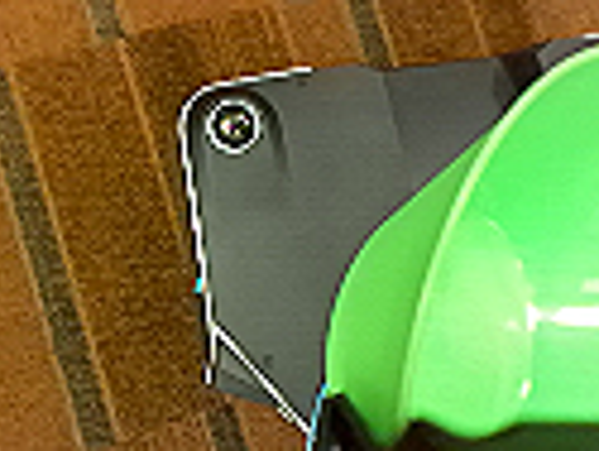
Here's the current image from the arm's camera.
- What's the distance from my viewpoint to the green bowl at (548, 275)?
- Approx. 181 mm
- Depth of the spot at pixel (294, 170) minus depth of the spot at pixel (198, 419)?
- Approx. -238 mm
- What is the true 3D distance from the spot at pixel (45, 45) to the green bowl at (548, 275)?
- Approx. 785 mm
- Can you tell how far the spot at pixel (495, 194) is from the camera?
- Approx. 172 mm
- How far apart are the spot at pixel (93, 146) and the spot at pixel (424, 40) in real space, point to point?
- Approx. 615 mm
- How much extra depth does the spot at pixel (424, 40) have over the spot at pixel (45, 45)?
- Approx. 130 mm
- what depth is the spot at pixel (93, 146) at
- Approx. 687 mm
